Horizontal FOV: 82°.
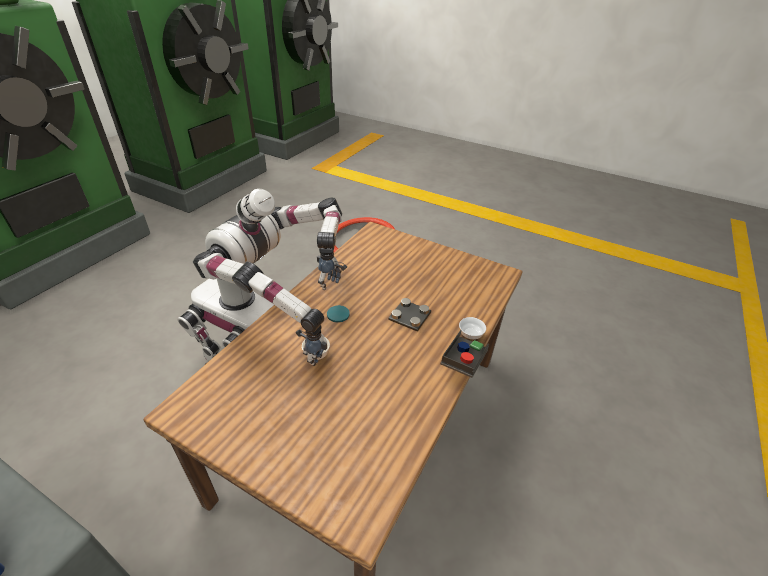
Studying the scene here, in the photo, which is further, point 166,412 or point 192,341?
point 192,341

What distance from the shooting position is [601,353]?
119.71 inches

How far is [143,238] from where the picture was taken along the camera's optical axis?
3.919 meters

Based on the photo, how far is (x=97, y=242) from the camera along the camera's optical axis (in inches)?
139.75

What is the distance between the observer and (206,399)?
1.735m

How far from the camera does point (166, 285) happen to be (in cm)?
343.3

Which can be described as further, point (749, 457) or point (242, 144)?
point (242, 144)

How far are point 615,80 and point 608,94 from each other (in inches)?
5.94

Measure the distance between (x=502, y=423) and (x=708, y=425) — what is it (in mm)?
1238

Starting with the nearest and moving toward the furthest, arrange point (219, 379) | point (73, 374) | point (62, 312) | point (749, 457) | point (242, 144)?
point (219, 379), point (749, 457), point (73, 374), point (62, 312), point (242, 144)

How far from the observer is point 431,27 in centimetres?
543.3

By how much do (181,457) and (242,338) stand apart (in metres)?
0.541

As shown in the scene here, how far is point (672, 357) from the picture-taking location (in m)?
3.036

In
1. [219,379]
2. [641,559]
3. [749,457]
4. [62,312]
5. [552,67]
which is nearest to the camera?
[219,379]

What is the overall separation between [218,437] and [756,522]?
102.48 inches

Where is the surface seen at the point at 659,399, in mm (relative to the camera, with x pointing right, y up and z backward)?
(1724, -698, -2755)

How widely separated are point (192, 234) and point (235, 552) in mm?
2820

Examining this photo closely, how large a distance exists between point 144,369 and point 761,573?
3431 mm

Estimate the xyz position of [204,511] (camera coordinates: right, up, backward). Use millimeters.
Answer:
(-872, -1085, -2137)

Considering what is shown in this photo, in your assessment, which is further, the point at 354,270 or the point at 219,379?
the point at 354,270

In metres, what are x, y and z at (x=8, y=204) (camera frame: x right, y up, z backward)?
(-2.518, 0.560, -2.952)

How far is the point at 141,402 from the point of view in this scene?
260.2cm

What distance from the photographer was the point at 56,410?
2.539 metres
